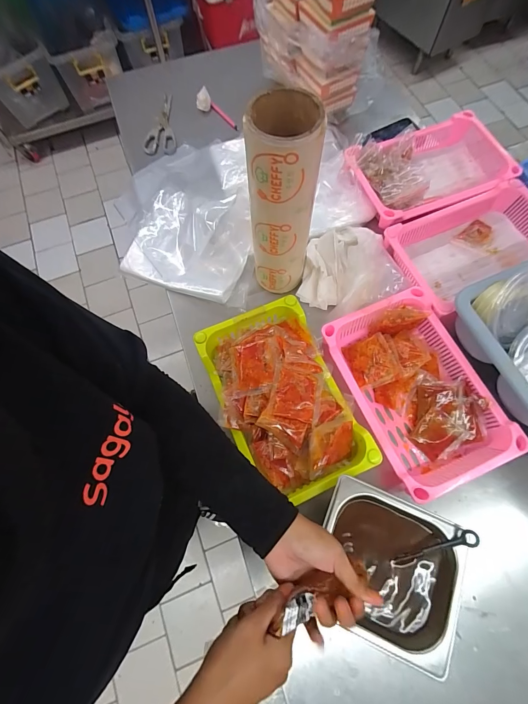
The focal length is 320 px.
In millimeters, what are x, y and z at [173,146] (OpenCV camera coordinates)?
(-208, -472, 732)

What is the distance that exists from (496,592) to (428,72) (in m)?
2.381

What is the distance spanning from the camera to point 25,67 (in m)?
1.410

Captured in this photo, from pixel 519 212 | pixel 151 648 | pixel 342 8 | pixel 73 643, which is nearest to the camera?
pixel 73 643

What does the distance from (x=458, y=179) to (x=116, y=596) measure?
895mm

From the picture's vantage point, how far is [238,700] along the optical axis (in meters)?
0.268

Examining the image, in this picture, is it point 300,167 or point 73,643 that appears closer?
point 73,643

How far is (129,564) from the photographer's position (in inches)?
10.42

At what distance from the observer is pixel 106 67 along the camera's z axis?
147.2cm

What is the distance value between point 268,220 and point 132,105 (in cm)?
59.2

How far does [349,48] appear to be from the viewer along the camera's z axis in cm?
59.7

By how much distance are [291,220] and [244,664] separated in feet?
1.603

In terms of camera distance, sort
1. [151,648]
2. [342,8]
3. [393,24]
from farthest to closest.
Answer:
[393,24] > [151,648] > [342,8]

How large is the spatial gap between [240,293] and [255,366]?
160 millimetres

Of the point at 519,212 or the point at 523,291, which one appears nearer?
the point at 523,291

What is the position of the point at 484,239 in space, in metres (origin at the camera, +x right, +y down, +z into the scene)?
(0.431, -0.219, 0.623)

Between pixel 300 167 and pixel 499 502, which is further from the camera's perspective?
pixel 499 502

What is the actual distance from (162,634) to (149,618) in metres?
0.067

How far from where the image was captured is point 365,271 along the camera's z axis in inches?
21.09

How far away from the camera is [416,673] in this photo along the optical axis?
17.11 inches

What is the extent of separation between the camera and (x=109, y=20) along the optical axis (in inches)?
55.88

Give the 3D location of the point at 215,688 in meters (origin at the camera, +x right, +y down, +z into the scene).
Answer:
(-0.040, 0.279, 0.264)

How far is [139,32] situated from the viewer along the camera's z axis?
4.706 ft
